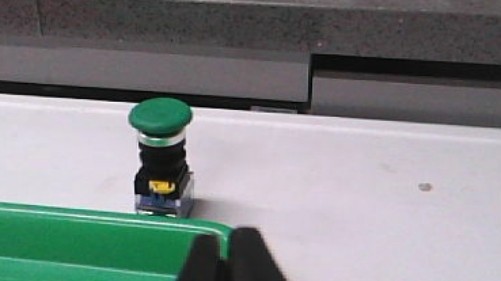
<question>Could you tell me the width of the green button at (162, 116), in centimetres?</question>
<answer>3.7</answer>
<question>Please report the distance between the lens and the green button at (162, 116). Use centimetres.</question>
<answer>39.6</answer>
